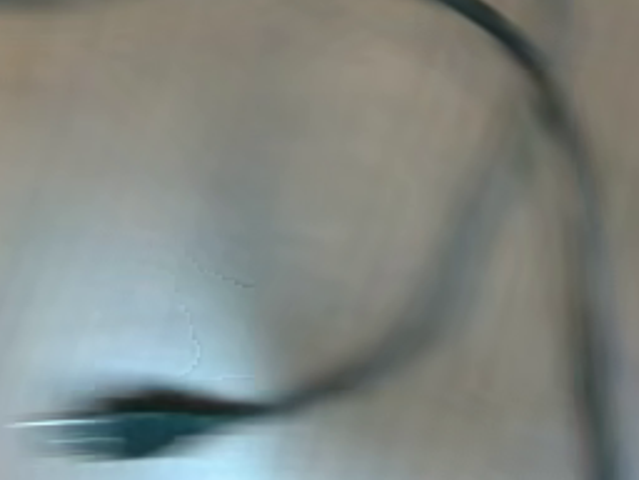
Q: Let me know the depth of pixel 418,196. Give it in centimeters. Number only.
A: 24.1
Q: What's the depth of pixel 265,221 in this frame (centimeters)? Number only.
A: 24.6
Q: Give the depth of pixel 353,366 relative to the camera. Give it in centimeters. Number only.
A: 23.9
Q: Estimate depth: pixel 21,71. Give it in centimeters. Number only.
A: 26.3
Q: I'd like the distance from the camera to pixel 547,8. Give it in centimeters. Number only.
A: 24.2
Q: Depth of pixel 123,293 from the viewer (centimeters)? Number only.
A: 25.0
